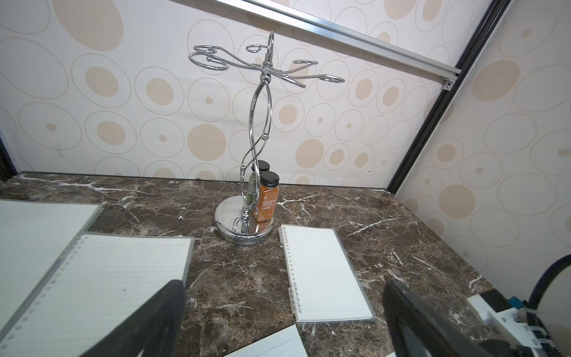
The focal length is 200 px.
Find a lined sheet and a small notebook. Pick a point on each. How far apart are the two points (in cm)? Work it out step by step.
Lined sheet: pixel (282, 344), depth ≈ 30.2 cm
Small notebook: pixel (328, 298), depth ≈ 37.6 cm
Offset across the image ≈ 8.9 cm
Depth offset = 37.6 - 30.2 = 7.4 cm
Straight-line distance = √(offset across the image² + depth offset²) = √(8.9² + 7.4²) = 11.6 cm
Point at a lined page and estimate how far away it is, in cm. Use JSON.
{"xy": [114, 272], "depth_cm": 32.2}
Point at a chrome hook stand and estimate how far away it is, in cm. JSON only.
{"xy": [238, 227], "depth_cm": 44.3}
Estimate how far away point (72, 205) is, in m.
0.404
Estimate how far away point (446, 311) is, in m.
0.416
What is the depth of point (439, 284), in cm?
47.3
